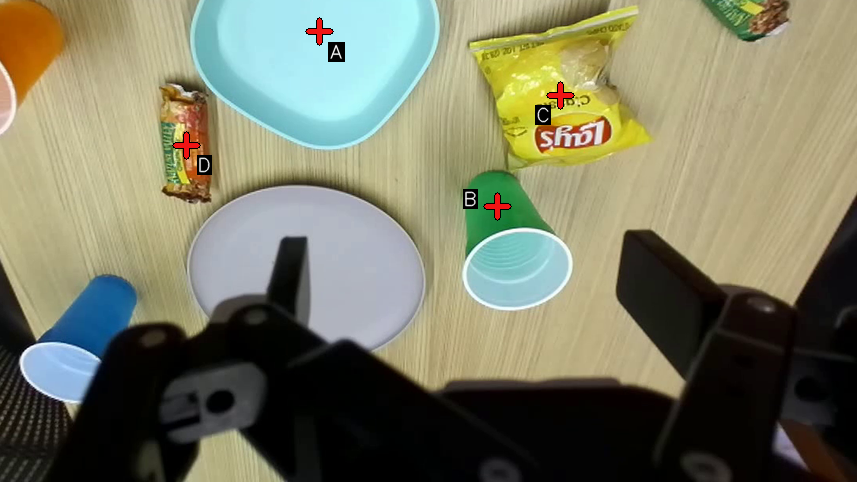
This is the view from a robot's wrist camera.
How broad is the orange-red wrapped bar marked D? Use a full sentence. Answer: Width-wise, the orange-red wrapped bar marked D comes in at 0.043 m.
